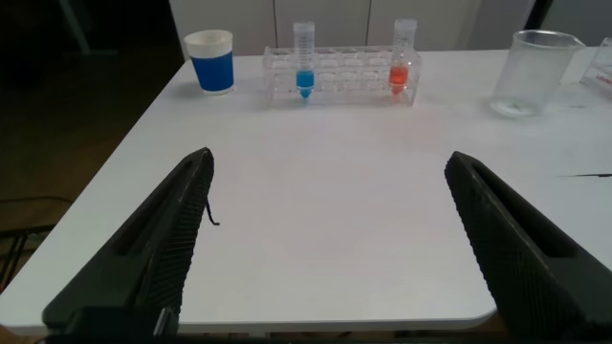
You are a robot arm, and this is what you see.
1. Straight-line distance, the blue tube located at [304, 72] to point [97, 233]? Round it.
around 0.34 m
2. Which is nearest the camera out of point [59, 231] and the blue tube located at [304, 72]?
point [59, 231]
3. What is the depth value of point [272, 141]? Round it.
around 0.43 m
4. Tell me: point [259, 122] or point [97, 233], which is nearer the camera?
point [97, 233]
5. Could you figure out which of point [87, 18] and point [249, 112] is farther away?
point [87, 18]
